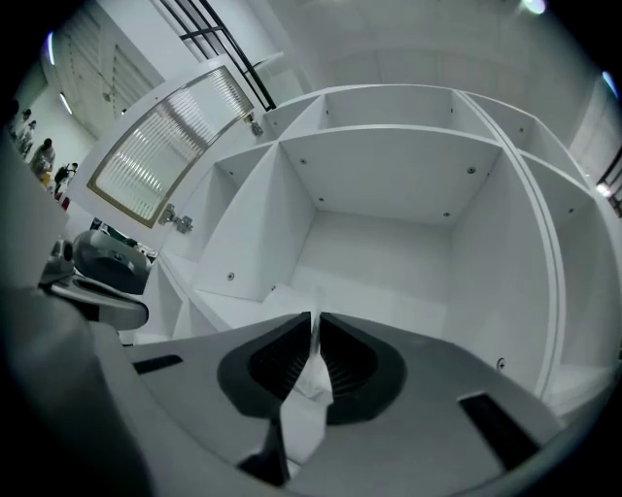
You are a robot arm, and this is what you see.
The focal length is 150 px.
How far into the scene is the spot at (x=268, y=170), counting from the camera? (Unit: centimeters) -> ~26 centimeters
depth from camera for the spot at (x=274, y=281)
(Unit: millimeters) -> ~337 millimeters
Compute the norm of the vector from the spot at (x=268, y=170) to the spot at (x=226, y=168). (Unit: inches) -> ~10 inches
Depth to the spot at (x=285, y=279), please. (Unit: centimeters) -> ~37 centimeters
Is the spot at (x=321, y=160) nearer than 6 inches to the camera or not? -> no
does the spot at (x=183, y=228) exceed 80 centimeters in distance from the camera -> no
